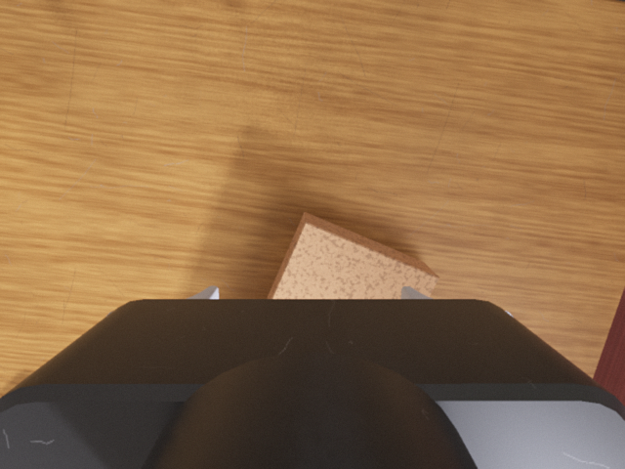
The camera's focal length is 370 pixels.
Aligning with the surface at column 107, row 11. Lateral correction? Vertical correction (inches)? Positive means right and down.
Answer: [-4.6, -5.8]
How does the arm need to move the fingertips, in the gripper frame, to reach the surface at column 351, row 131 (inches)? Count right and down and forward as positive.
Answer: [1.0, -3.2, 2.8]
how much left or right till im lined up with the surface at column 591, row 326
I need it in inches. Positive means right.
Answer: 8.1
Teleop check: in the wrist view, should I jog up or down to line up with the surface at column 591, row 326, and how far (inches)? Positive means down.
Answer: 2.2
